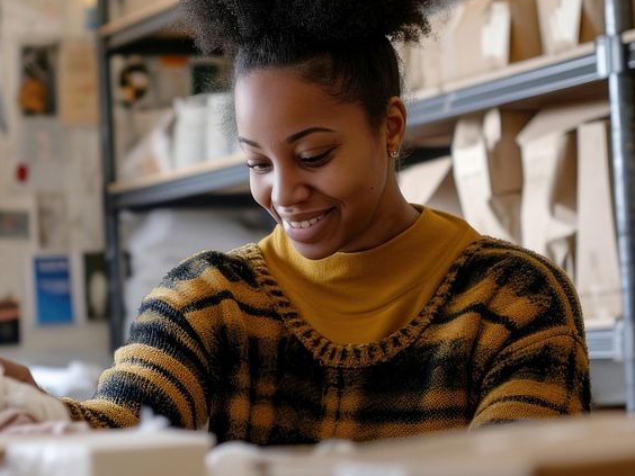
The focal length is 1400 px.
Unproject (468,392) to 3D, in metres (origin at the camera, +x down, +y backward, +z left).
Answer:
(0.16, -1.45, -0.15)

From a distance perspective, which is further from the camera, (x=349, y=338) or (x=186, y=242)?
(x=186, y=242)

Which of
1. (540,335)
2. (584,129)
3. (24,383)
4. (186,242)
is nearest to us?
(24,383)

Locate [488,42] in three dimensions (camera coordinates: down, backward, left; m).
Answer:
(-0.37, -2.65, -0.32)

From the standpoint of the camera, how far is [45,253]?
4217 mm

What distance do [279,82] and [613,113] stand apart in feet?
3.27

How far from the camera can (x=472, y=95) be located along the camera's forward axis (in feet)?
8.78

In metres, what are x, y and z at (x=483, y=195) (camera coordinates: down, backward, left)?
(-0.08, -2.69, -0.31)

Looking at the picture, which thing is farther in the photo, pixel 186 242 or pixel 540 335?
pixel 186 242

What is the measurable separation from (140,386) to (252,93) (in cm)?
34

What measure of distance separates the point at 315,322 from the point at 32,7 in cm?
296

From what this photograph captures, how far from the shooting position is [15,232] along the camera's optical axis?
4189 mm

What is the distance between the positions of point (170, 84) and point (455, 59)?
69.9 inches

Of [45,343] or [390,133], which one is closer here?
[390,133]

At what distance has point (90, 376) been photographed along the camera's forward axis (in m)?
3.38

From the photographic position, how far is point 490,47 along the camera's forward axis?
8.67ft

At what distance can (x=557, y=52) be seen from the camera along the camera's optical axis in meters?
2.51

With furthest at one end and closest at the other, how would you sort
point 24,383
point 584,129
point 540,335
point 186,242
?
1. point 186,242
2. point 584,129
3. point 540,335
4. point 24,383

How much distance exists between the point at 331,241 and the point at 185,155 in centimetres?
223

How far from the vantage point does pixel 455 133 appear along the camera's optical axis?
9.27 feet

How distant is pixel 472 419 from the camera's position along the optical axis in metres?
1.44

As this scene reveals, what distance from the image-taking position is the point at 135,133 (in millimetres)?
4294

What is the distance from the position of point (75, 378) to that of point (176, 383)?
1898 mm
